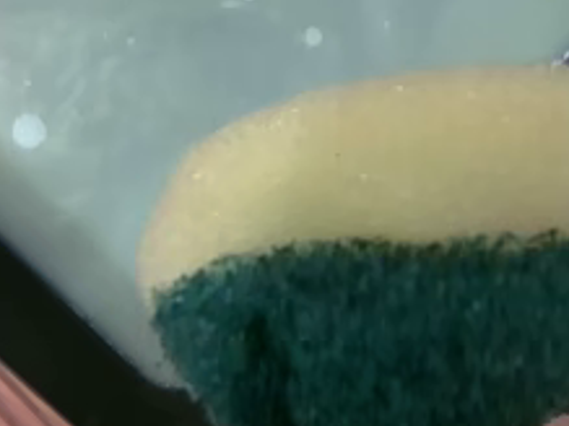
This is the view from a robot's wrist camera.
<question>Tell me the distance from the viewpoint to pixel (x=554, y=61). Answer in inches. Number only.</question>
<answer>10</answer>
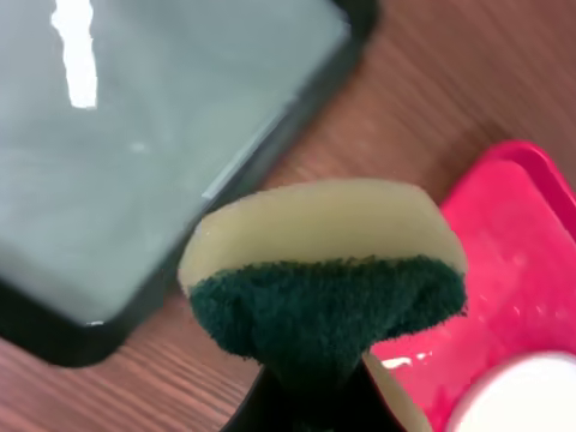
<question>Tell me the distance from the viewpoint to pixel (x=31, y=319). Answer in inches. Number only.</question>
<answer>9</answer>
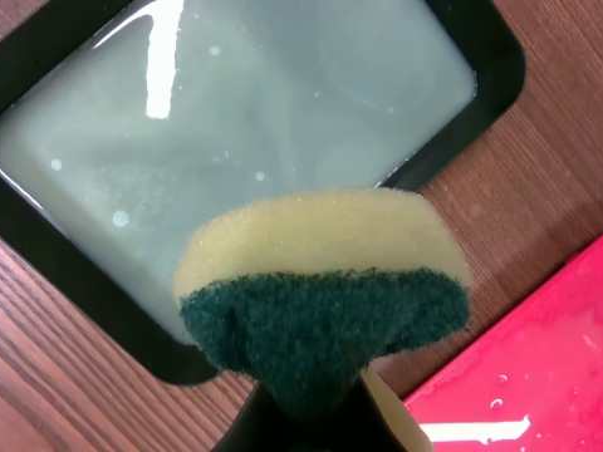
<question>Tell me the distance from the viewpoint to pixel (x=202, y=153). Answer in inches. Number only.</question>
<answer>10</answer>
